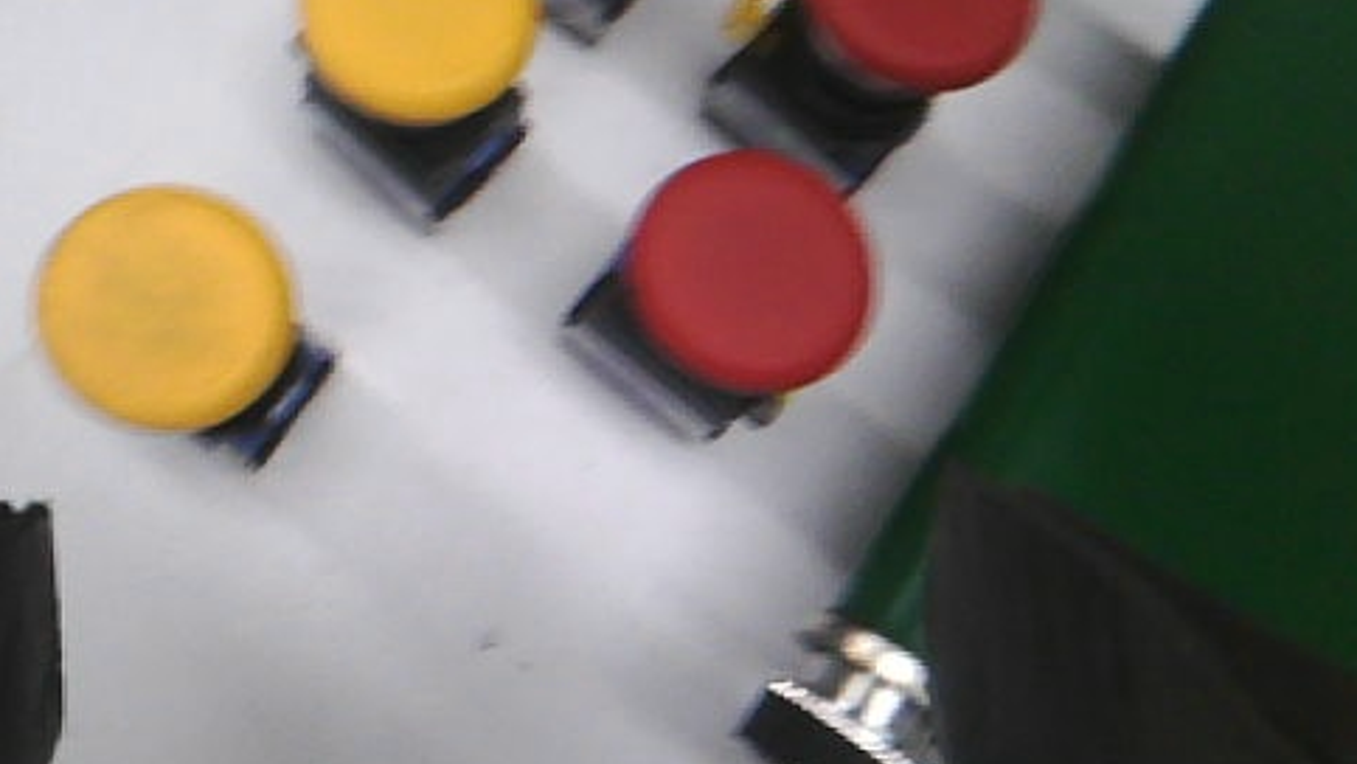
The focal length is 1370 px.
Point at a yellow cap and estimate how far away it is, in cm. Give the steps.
Position in the image: (167, 301)
Edge pixels: (79, 219), (258, 398)
Span in the image = √((258 - 79)² + (398 - 219)²) = 253 px
Physical span ≈ 3.8 cm
Distance = focal length · physical span / span in the image = 1370 · 3.8 / 253 = 20.6 cm
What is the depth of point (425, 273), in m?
0.284
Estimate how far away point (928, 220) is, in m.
0.292
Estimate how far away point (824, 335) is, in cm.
21.0
